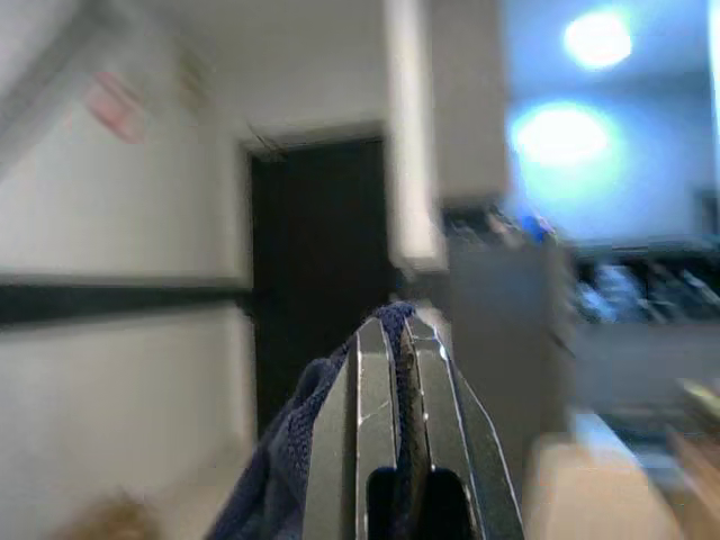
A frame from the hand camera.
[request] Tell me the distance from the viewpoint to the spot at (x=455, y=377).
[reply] I'd estimate 84 mm.
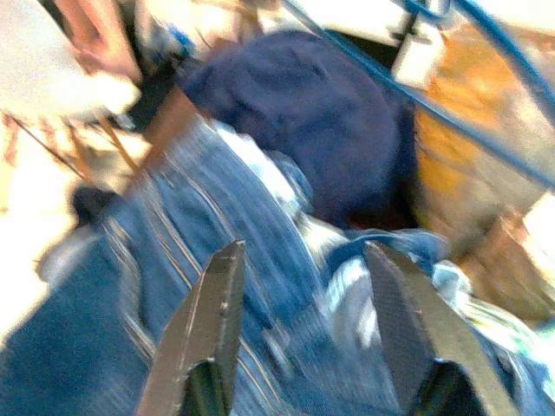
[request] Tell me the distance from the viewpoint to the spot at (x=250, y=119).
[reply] I'd estimate 387 mm.
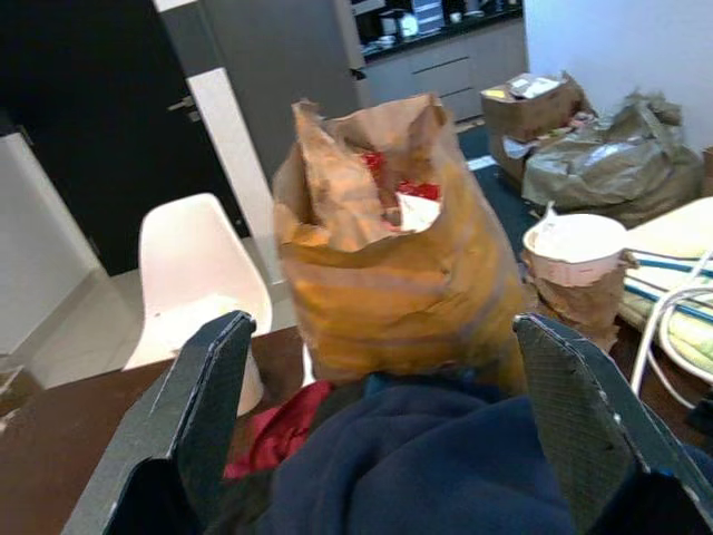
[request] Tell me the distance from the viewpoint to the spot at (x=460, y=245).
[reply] I'd estimate 262 mm.
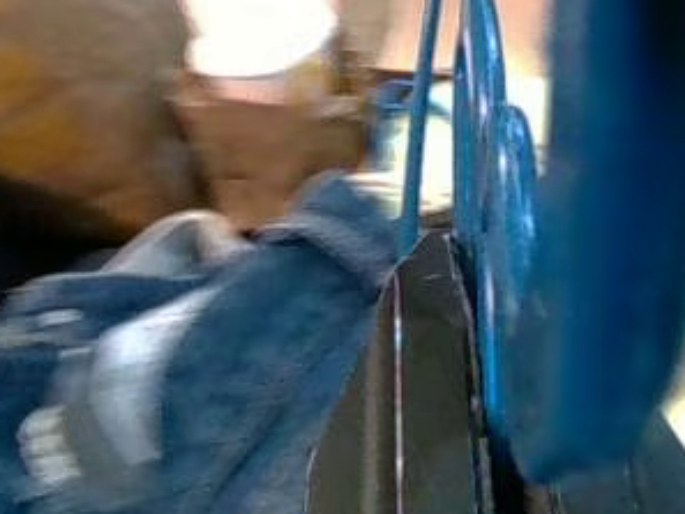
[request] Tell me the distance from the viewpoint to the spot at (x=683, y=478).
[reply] I'd estimate 76 mm.
